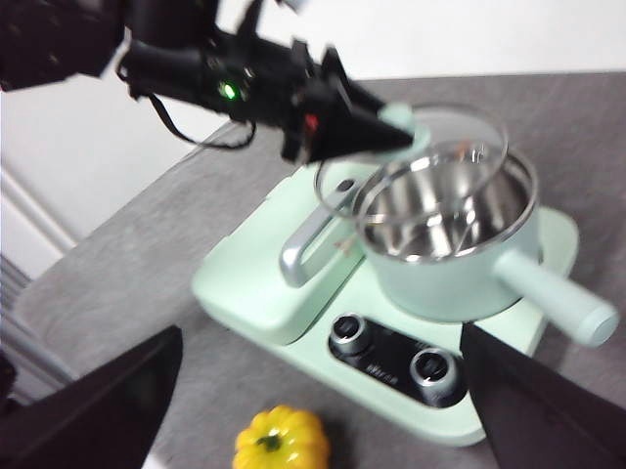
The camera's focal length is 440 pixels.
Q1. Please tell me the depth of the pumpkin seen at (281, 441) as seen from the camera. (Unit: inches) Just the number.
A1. 14.5

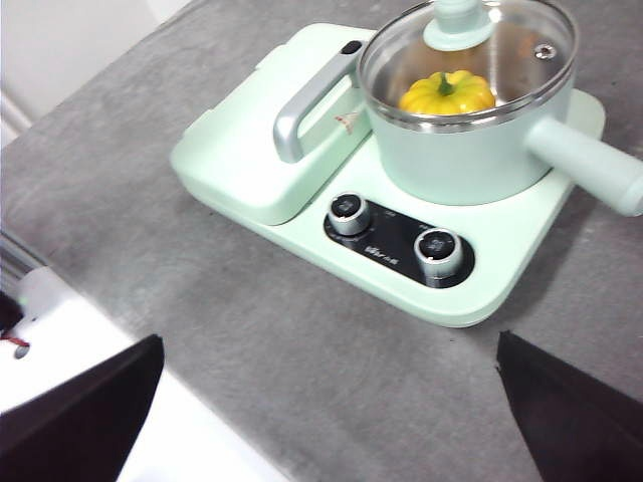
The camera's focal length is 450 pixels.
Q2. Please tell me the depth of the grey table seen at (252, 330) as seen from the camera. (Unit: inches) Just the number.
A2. 16.4

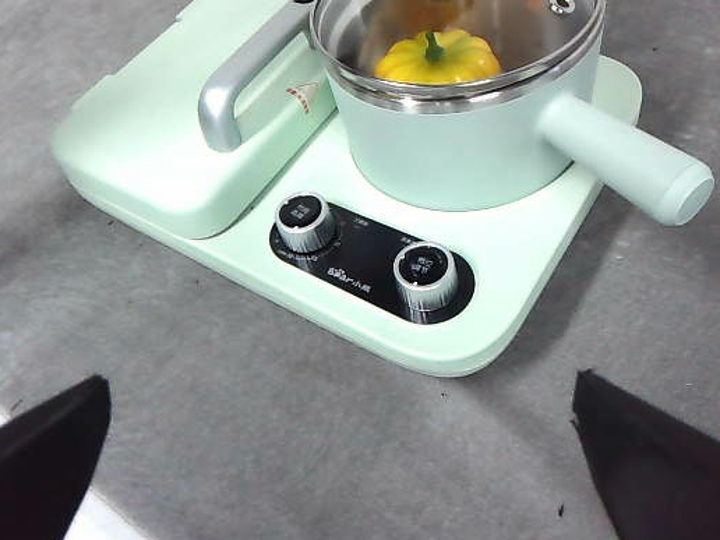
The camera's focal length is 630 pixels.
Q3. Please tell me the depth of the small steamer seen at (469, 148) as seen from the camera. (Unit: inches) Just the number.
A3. 13.0

